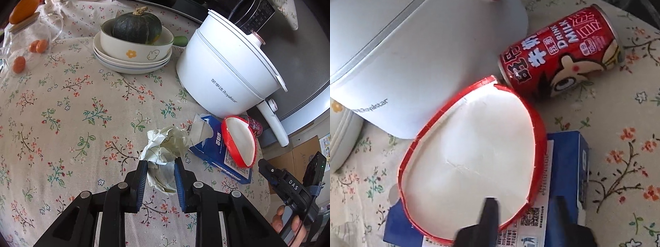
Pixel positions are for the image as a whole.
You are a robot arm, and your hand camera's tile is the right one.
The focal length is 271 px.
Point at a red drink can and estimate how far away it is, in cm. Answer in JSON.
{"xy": [561, 55], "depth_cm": 17.2}
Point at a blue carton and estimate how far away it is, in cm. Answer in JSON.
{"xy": [560, 178], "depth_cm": 14.6}
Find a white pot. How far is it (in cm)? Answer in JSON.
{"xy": [397, 34], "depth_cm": 14.9}
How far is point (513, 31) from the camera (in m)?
0.21
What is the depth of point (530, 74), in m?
0.18
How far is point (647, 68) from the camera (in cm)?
18.4
